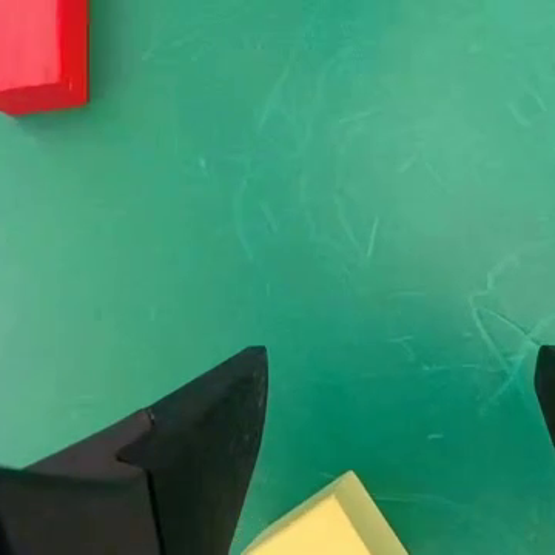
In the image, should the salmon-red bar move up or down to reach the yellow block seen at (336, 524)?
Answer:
down
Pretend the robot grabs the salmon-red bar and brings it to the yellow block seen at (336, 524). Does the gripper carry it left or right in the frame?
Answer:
right
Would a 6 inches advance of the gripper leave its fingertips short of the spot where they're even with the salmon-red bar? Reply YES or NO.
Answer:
NO
